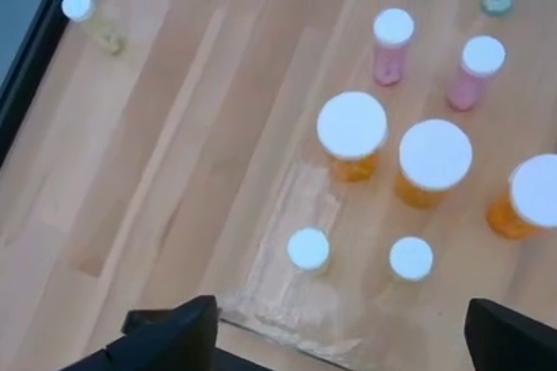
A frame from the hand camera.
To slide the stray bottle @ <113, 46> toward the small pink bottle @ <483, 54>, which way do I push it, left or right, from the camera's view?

right

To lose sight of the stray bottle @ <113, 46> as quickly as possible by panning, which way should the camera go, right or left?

right

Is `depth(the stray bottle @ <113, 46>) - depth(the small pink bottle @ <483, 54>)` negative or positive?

positive

